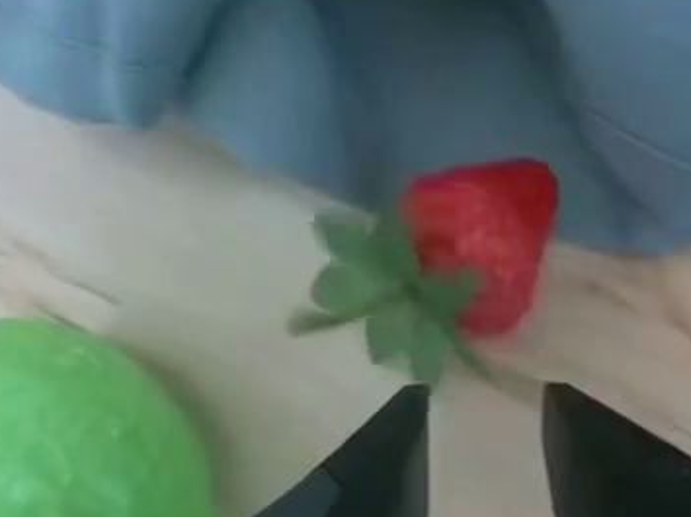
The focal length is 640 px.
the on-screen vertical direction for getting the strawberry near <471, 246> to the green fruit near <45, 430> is down
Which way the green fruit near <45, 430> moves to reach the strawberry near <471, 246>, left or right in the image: right.
